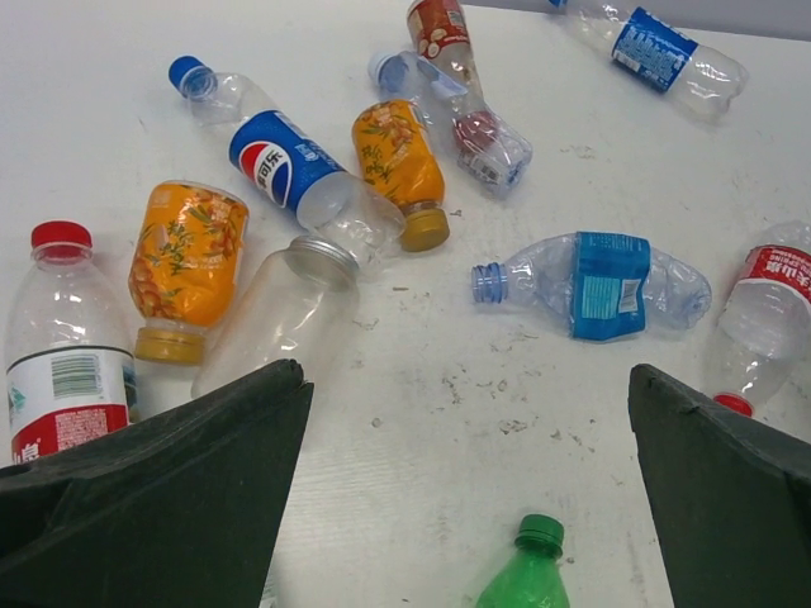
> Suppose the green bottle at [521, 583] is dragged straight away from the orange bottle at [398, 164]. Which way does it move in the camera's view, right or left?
Right.
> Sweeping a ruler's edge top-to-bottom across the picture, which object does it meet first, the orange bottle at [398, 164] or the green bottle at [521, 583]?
The orange bottle.
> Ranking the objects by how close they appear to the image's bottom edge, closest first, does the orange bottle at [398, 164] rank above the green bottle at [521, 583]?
No.
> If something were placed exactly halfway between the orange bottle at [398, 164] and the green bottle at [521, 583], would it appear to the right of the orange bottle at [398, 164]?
Yes.
